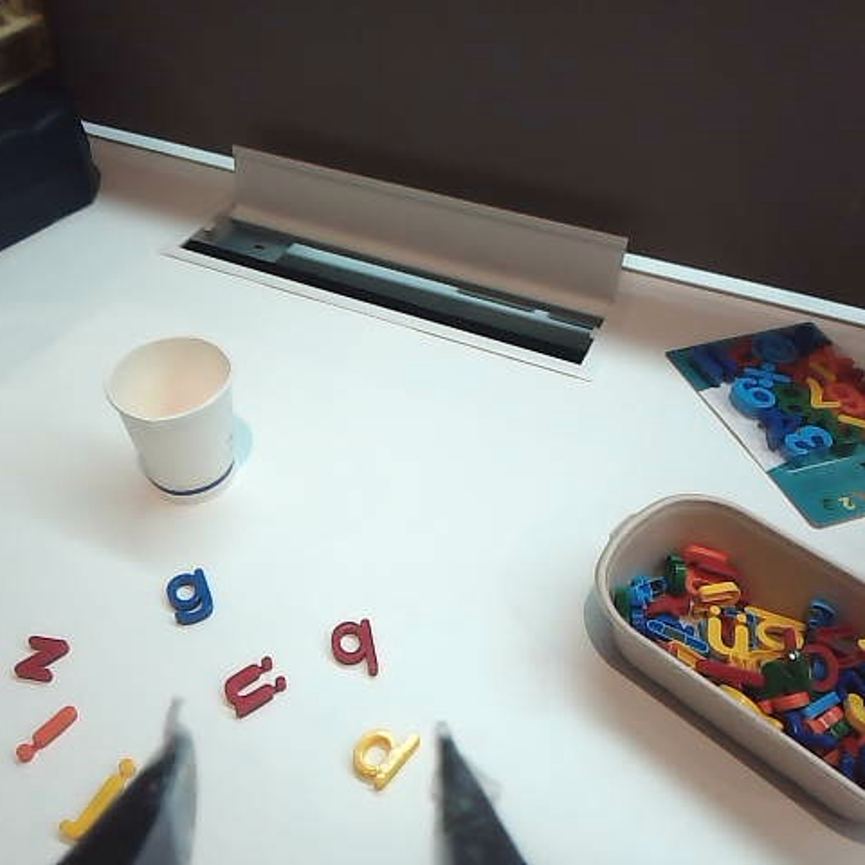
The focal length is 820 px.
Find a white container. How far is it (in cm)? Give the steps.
Location: (170, 388)
Opposite edges: (150, 343), (220, 485)
Span in the image = √((220 - 150)² + (485 - 343)²) = 158 px
Real span ≈ 9.7 cm
Depth = focal length · real span / span in the image = 820 · 9.7 / 158 = 50.3 cm
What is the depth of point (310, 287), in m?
0.691
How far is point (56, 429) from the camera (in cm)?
56.8
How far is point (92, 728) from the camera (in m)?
0.413
